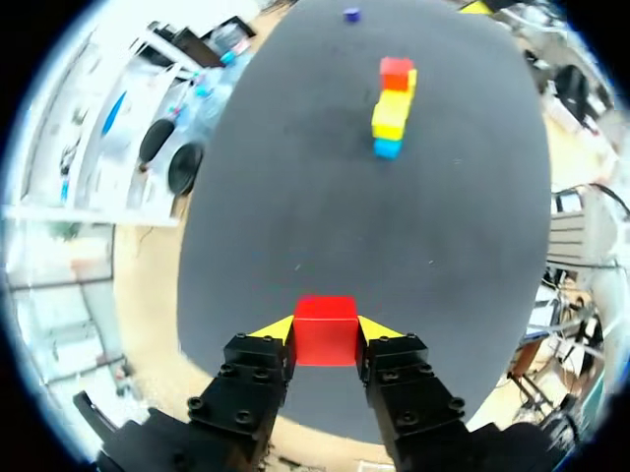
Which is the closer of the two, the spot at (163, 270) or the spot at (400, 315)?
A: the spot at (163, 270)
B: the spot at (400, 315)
B: the spot at (400, 315)

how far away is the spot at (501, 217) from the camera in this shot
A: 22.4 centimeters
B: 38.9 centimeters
A: 22.4 centimeters

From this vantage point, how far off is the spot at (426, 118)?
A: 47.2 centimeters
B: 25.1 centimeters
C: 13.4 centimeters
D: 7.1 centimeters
B: 25.1 centimeters

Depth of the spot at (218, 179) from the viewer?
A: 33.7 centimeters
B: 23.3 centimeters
A: 33.7 centimeters

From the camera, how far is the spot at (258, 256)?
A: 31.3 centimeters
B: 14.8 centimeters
A: 31.3 centimeters

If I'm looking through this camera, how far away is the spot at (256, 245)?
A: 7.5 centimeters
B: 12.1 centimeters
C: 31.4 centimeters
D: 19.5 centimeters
C: 31.4 centimeters

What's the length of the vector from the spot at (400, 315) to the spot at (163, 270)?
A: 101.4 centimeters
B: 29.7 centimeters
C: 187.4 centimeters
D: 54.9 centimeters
C: 187.4 centimeters

